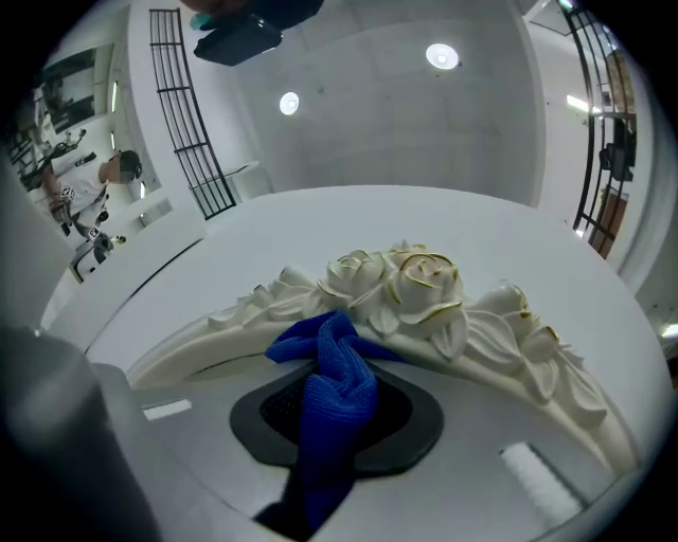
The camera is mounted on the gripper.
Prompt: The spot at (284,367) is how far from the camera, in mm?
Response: It's about 80 millimetres away.

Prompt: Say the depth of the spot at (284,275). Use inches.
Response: That's 5.2 inches.

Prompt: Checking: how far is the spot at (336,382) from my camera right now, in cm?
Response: Somewhere near 7.2 centimetres.

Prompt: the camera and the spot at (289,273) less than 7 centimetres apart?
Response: No

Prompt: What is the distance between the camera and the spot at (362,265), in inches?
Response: The spot at (362,265) sits about 4.4 inches away.

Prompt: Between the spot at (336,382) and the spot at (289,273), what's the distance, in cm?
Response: The distance is about 9.0 centimetres.

